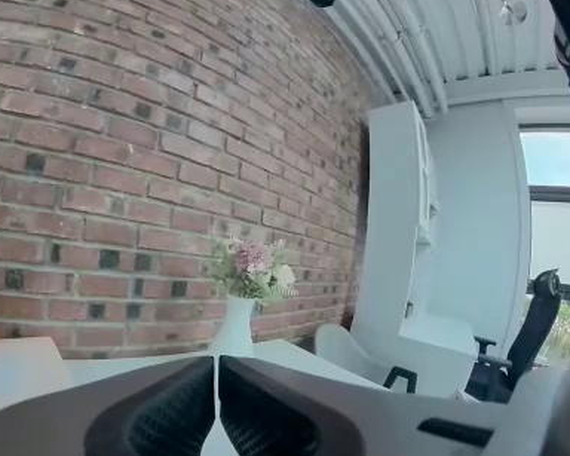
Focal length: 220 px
Input: Depth to the spot at (279, 418), please.
Output: approximately 2.4 inches
Input: Depth of the spot at (336, 309) from the viewer?
Output: approximately 47.0 inches
Input: How far does the spot at (186, 82) lie from the point of view of this shot?
Output: approximately 20.5 inches
